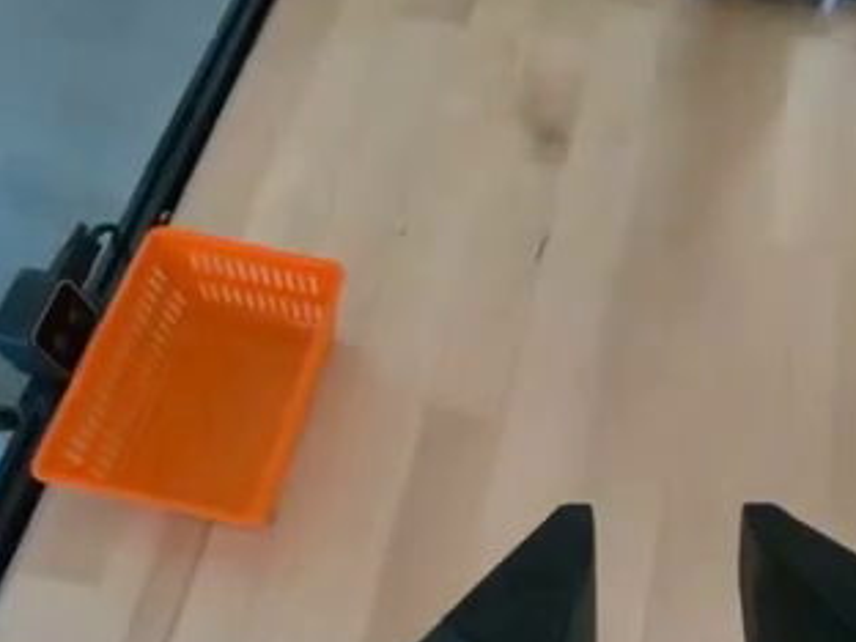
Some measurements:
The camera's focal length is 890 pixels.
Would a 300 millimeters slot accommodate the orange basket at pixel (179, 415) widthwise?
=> Yep.
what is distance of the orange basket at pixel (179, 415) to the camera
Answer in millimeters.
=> 500
